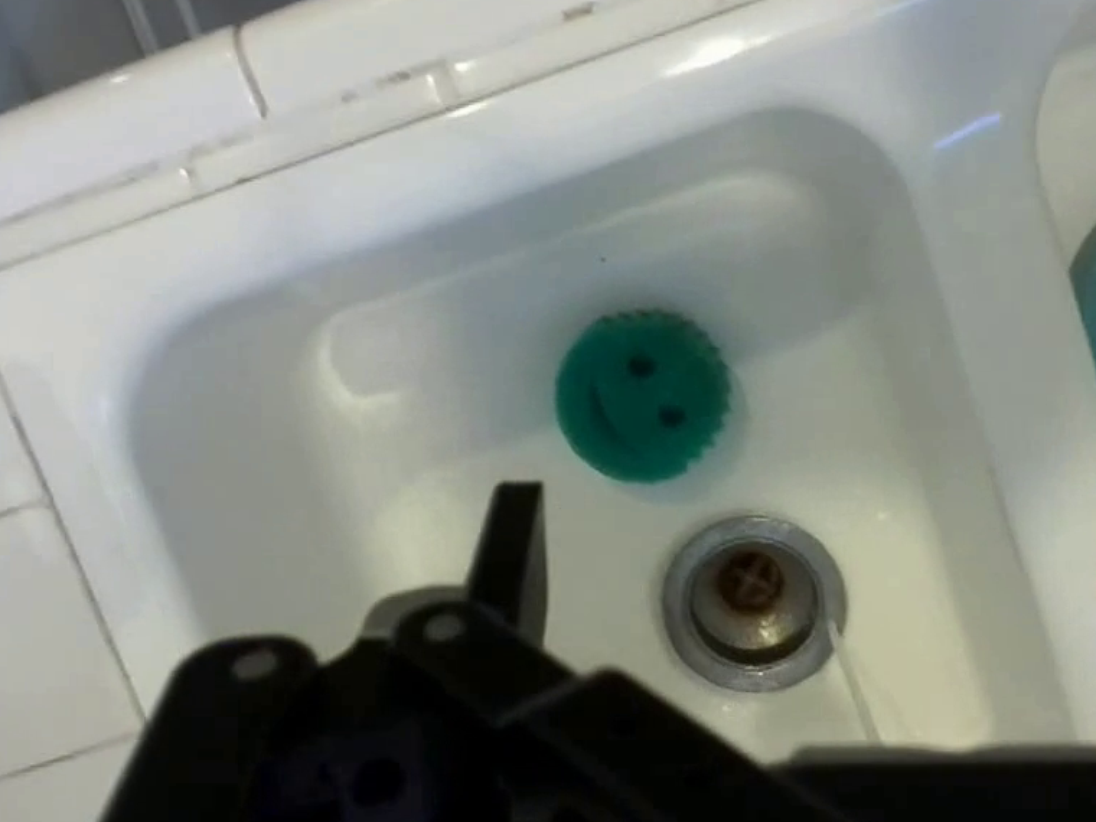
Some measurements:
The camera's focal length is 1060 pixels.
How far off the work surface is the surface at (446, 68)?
0.0 centimeters
